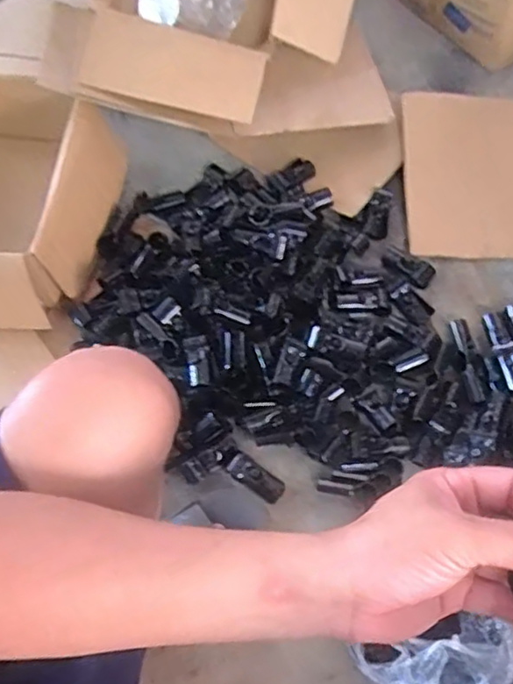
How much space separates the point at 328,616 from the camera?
0.317 metres

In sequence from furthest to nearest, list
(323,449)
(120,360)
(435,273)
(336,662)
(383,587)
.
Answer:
(435,273) → (323,449) → (336,662) → (120,360) → (383,587)

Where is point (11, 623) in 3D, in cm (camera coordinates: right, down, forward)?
(-12.8, 14.9, 32.1)

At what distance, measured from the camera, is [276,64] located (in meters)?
1.066

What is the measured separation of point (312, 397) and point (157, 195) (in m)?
0.452

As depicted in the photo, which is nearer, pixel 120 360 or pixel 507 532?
pixel 507 532

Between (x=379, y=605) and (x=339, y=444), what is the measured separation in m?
0.536

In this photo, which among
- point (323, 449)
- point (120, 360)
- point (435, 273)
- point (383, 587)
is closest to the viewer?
point (383, 587)

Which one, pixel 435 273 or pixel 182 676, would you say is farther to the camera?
pixel 435 273

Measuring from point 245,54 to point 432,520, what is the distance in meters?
0.883

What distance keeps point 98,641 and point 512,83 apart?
1.144 meters

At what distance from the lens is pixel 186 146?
1.064 meters

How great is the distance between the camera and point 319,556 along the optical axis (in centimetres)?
31.8

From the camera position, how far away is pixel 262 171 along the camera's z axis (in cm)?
107.8

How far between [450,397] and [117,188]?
2.110 feet

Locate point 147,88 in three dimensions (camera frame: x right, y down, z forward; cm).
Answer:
(-16.0, -36.9, 100.4)

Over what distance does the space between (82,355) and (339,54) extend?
33.27 inches

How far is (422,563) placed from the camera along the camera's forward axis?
0.992ft

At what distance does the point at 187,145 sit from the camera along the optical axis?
3.484 ft

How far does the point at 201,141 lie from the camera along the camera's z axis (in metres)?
1.055

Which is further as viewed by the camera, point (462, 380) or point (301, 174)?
point (301, 174)

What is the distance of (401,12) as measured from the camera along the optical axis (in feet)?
4.008

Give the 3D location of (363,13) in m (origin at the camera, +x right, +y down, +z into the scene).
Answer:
(0.195, -0.577, 1.214)
